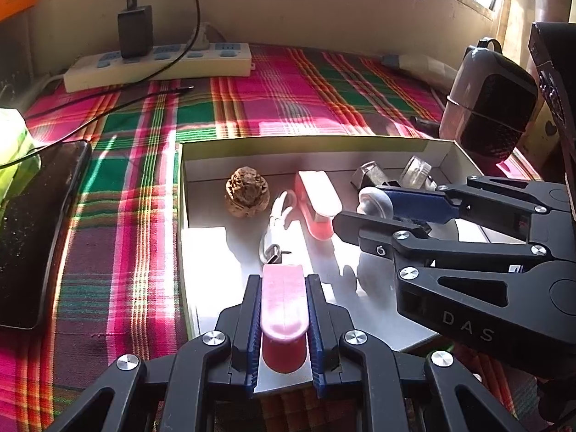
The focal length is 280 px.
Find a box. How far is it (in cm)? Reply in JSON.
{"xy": [217, 244], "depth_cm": 16.4}
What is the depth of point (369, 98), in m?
0.34
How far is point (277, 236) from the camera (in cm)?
15.8
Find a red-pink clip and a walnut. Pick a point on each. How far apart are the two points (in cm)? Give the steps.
Red-pink clip: pixel (319, 202), depth ≈ 16.6 cm
Walnut: pixel (248, 192), depth ≈ 16.1 cm
Gap across the image ≈ 4.2 cm
Depth gap = 16.6 - 16.1 = 0.5 cm
Distance = sqrt(gap across the image^2 + depth gap^2) = sqrt(4.2^2 + 0.5^2) = 4.2 cm
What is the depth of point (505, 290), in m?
0.07
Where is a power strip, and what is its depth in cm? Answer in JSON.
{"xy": [225, 59], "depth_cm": 30.4}
